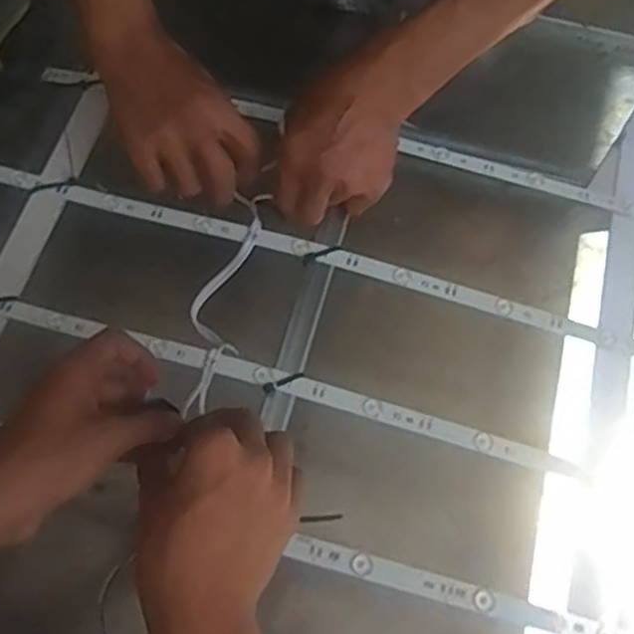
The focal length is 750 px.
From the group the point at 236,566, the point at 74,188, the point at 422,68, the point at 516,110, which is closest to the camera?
the point at 236,566

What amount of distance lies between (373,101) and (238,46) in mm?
386

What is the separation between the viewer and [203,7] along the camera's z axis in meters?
0.80

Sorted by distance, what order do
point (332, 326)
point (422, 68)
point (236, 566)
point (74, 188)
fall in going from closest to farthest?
point (236, 566) < point (422, 68) < point (74, 188) < point (332, 326)

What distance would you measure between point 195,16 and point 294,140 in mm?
386

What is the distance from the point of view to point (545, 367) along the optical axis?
2.091 ft

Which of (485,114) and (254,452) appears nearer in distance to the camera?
(254,452)

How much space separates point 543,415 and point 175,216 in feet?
1.14

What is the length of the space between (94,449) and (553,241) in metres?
0.46

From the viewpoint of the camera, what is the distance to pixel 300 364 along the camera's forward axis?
0.53 m

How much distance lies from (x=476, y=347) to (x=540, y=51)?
0.34m

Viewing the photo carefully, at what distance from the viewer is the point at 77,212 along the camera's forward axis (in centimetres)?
58.1

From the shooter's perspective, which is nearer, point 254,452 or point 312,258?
point 254,452

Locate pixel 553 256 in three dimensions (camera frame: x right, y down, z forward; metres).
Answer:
(0.215, -0.056, 0.678)

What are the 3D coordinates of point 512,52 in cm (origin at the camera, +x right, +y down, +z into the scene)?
(20.6, -28.0, 77.2)

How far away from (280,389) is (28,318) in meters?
0.19

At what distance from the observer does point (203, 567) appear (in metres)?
0.37

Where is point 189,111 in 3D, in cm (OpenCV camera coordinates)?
(-8.9, -14.4, 51.7)

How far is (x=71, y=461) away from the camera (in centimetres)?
39.7

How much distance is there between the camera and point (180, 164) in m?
0.54

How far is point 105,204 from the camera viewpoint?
1.884 ft

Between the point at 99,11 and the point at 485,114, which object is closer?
the point at 99,11

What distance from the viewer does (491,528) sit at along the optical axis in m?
0.58
